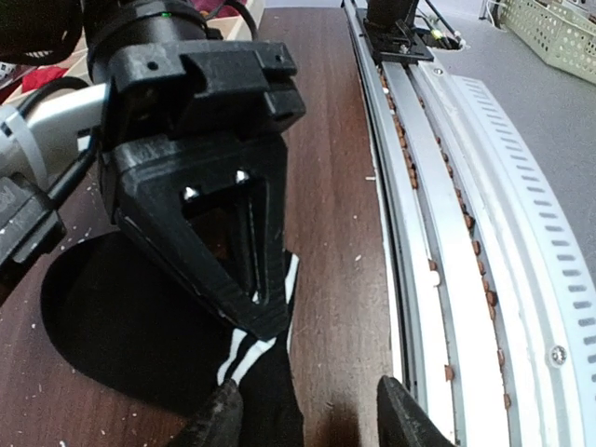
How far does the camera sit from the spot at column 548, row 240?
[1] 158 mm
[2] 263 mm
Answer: 1
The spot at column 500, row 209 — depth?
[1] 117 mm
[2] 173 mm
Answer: 2
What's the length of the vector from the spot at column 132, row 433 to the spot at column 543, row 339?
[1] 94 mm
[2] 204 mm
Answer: 2
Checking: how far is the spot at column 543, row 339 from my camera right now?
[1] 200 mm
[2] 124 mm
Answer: 2
